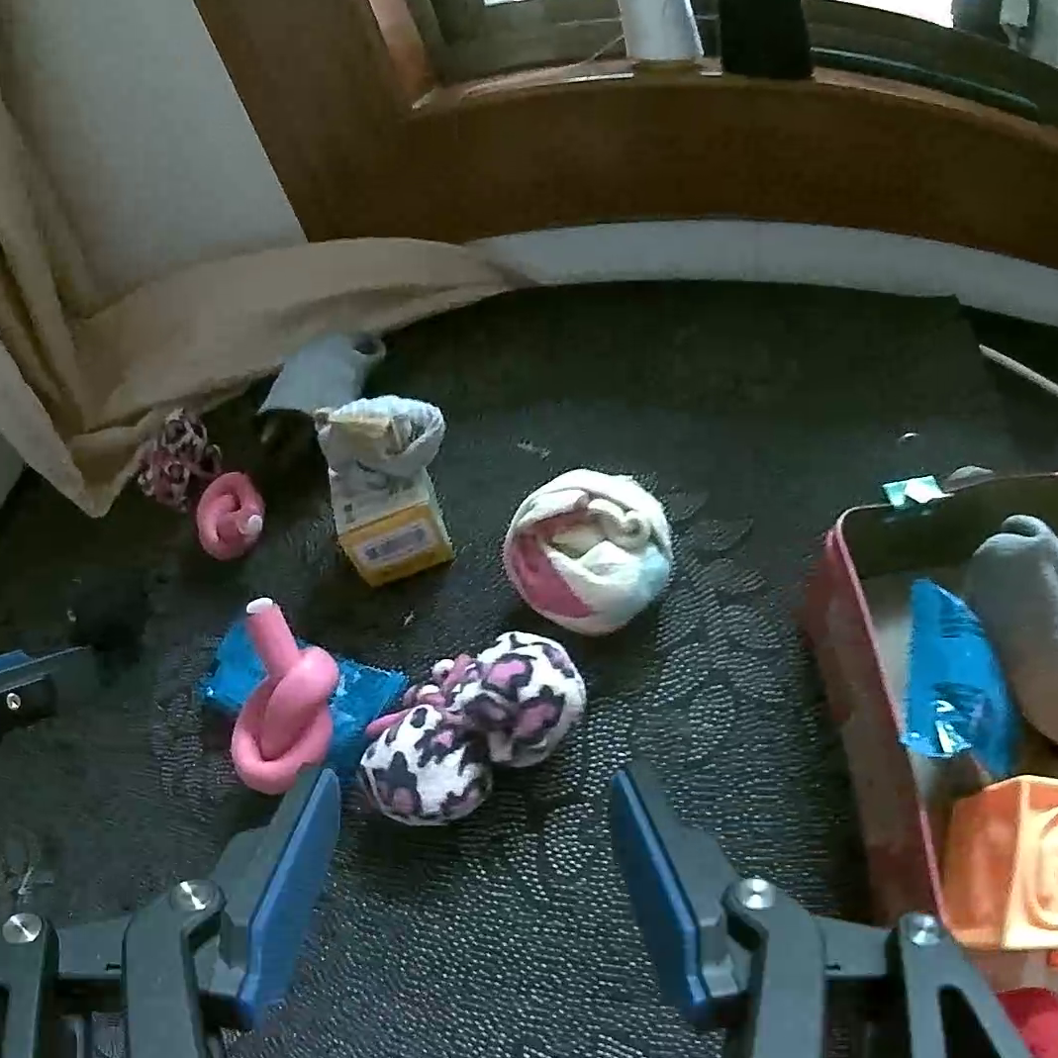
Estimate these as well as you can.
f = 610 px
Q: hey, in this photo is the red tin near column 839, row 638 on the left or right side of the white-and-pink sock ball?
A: right
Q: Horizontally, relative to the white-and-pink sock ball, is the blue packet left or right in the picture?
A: right
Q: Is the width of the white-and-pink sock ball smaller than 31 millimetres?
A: no
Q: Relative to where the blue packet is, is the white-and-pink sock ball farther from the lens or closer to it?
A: farther
